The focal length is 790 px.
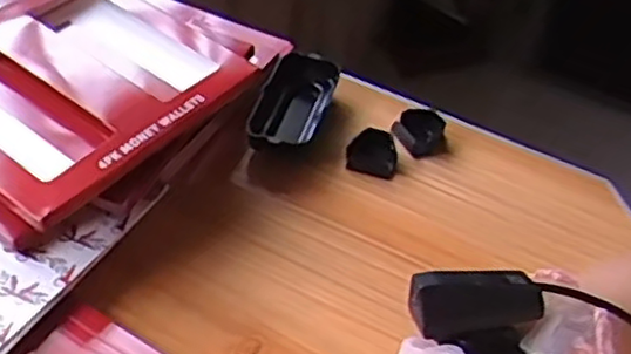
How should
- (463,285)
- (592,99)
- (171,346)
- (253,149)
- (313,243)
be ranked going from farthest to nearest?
(592,99)
(253,149)
(313,243)
(171,346)
(463,285)

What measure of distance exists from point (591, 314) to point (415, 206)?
0.587 ft

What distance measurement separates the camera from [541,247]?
22.45 inches

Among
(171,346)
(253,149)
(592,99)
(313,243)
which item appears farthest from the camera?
(592,99)

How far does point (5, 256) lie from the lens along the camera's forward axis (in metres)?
0.503

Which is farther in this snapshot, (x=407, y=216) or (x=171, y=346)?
(x=407, y=216)

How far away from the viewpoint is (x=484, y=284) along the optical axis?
0.434m

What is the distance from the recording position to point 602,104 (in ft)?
6.466

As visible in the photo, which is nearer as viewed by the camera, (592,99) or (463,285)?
(463,285)

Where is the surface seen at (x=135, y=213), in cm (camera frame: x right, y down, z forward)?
(-12.3, 2.5, 54.3)

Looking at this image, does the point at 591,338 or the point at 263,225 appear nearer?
the point at 591,338

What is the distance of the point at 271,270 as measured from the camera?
54.2cm

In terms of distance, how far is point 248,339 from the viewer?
499 mm

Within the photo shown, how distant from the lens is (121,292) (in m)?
0.512

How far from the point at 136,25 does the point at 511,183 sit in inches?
12.51

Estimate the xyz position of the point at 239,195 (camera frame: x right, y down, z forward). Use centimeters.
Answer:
(-5.7, 1.4, 59.5)

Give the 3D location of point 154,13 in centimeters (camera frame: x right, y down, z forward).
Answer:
(-12.5, -12.7, 62.0)

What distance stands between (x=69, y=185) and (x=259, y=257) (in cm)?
13.9

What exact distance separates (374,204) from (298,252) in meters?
0.074

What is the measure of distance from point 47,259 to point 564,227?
1.195 feet

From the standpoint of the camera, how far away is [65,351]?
18.37 inches

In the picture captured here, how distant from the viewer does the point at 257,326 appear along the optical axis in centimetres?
50.7

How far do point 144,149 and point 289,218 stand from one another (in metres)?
0.123
